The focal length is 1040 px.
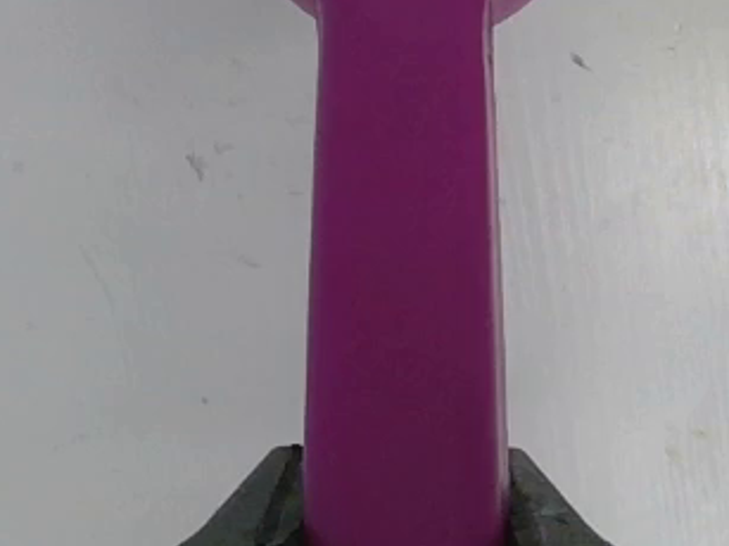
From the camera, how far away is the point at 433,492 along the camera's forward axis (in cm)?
10.6

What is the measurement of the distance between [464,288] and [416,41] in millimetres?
34

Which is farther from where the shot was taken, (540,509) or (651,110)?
(651,110)

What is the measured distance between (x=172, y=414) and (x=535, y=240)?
5.88 inches

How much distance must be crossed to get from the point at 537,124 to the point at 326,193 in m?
0.229

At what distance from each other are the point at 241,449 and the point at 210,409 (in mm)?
19

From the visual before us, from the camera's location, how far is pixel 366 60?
130 millimetres

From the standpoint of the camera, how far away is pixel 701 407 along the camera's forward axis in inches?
13.44

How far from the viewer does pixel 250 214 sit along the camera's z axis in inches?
14.43

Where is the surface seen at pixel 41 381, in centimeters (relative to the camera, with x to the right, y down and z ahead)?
(-12.2, 4.1, 39.6)

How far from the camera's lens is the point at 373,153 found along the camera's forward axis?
4.86 inches

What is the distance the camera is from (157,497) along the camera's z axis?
0.394 metres

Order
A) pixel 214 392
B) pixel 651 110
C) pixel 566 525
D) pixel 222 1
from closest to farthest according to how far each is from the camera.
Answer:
1. pixel 566 525
2. pixel 651 110
3. pixel 222 1
4. pixel 214 392

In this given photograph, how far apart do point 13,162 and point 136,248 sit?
0.181 feet

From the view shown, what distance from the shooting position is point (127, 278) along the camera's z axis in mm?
381

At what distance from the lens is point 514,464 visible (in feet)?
0.423

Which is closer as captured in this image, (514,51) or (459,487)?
(459,487)

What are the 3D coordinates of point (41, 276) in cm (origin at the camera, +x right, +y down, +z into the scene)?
(-11.9, 0.2, 38.9)

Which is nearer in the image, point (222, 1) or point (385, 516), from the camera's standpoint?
point (385, 516)

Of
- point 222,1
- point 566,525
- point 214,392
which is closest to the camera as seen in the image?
point 566,525

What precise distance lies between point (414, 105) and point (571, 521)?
0.172 feet

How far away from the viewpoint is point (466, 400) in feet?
0.360

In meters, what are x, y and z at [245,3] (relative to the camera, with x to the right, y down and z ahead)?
(-0.039, -0.090, 0.355)
